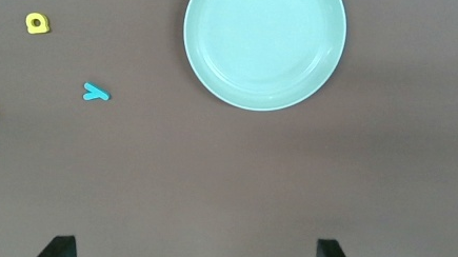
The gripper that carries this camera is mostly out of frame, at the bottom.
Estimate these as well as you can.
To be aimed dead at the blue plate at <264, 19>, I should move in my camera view up.
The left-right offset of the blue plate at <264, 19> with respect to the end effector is 2.4 inches to the right.
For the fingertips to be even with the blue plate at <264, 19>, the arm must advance 14.3 inches.
